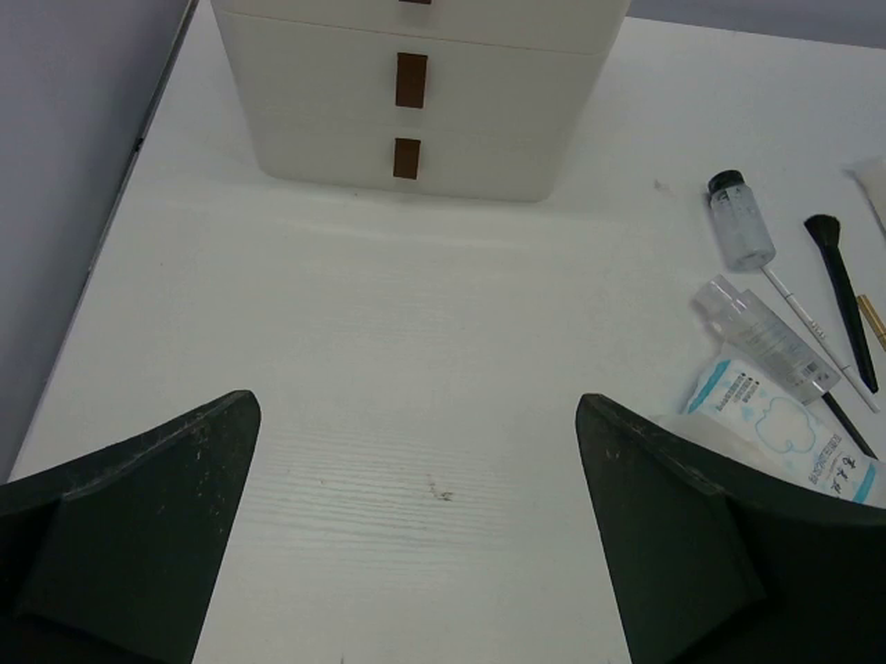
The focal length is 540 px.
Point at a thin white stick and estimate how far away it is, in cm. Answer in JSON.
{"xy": [782, 289], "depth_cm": 46.8}
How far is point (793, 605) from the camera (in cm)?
6.1
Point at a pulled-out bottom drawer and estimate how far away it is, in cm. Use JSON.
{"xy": [296, 148], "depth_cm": 44.1}
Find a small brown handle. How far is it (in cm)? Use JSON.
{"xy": [407, 148], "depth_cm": 42.9}
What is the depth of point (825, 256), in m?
0.486
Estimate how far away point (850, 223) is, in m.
0.510
